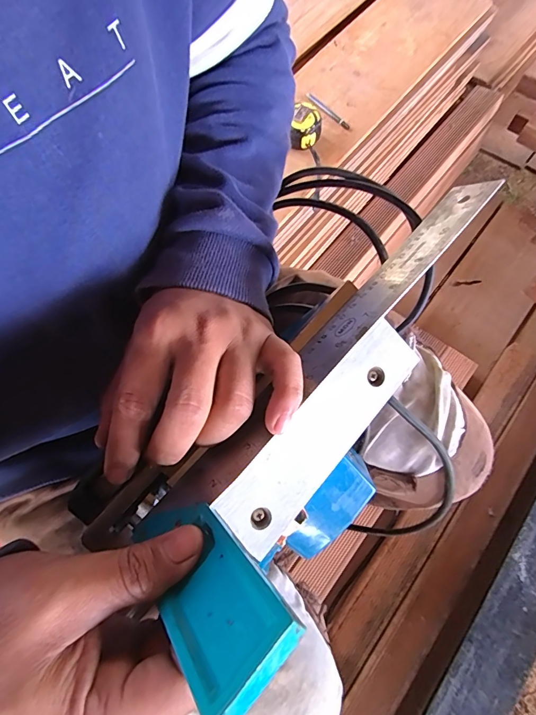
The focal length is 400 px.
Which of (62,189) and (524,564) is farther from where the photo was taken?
(524,564)

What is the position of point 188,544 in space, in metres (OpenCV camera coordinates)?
(-0.034, 0.080, 0.171)

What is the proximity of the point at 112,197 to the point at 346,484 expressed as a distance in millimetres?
224

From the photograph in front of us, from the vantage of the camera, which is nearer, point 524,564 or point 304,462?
point 304,462

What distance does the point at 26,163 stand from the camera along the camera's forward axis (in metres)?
0.191

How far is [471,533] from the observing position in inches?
28.43

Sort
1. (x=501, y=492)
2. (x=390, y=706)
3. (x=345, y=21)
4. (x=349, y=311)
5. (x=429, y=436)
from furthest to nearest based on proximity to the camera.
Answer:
(x=345, y=21) > (x=501, y=492) > (x=390, y=706) > (x=429, y=436) > (x=349, y=311)

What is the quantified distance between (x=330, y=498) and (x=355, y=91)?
2.487 feet

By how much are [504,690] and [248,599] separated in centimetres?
71.1

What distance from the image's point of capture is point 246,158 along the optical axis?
292 mm

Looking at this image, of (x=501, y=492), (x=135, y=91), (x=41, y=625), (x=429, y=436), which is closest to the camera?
(x=41, y=625)

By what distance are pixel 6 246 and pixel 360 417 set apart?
22.2 centimetres

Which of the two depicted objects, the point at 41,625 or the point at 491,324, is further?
the point at 491,324

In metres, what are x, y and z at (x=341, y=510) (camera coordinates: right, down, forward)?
(0.049, 0.101, 0.266)

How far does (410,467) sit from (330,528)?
10.3 cm

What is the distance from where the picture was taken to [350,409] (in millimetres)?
260

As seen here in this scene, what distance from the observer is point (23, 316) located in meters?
0.232

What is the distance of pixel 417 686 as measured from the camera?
2.150 feet

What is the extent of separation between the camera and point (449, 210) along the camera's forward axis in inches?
10.42

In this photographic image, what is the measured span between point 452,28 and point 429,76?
123mm

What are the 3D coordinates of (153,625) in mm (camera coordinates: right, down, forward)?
(-60, 139, 208)

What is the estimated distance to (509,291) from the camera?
923 millimetres

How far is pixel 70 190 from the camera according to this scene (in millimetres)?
205
